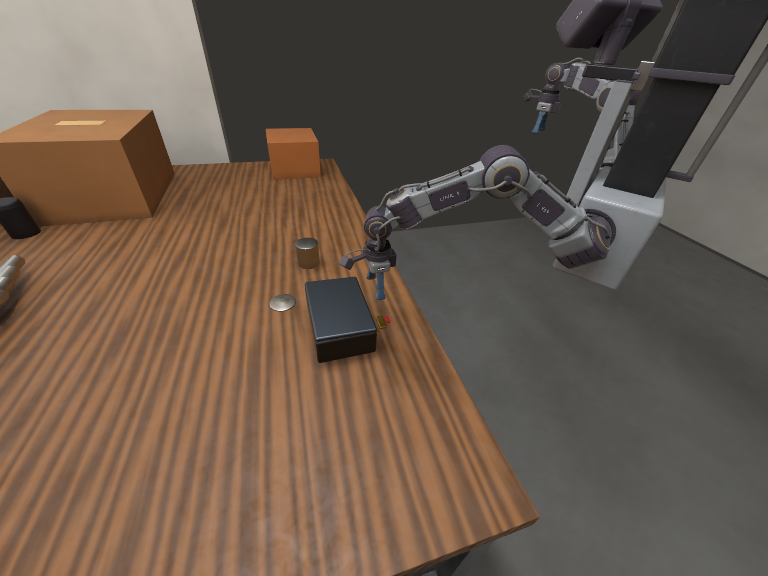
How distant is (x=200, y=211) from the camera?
1.682 metres

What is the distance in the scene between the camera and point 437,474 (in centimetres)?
74.4

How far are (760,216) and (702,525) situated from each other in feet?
10.387

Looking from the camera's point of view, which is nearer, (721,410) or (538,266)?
(721,410)

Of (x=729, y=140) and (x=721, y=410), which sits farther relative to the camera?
(x=729, y=140)

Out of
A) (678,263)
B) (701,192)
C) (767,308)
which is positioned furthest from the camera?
(701,192)

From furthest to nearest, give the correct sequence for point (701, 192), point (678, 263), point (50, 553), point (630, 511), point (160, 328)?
point (701, 192)
point (678, 263)
point (630, 511)
point (160, 328)
point (50, 553)

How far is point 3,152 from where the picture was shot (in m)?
1.296

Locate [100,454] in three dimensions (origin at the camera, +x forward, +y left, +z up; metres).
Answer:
(0.740, 0.641, -0.376)

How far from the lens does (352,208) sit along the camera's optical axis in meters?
1.804

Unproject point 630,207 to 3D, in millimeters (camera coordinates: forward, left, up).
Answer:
(715, -539, 176)

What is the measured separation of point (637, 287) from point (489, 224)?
4.819 ft

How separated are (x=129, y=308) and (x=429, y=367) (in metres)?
1.020

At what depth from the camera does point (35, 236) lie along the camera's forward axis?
4.660ft

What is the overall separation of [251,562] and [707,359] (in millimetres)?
2915

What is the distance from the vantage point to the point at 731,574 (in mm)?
1310

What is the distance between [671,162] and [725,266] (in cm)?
365.5

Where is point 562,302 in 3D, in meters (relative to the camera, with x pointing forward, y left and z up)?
(2.610, -1.424, -0.116)

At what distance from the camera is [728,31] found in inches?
22.68

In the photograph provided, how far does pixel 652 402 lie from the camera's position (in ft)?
6.307

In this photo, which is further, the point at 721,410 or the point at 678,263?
the point at 678,263

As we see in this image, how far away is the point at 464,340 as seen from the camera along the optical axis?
2.231 meters

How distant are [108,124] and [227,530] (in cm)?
184.4
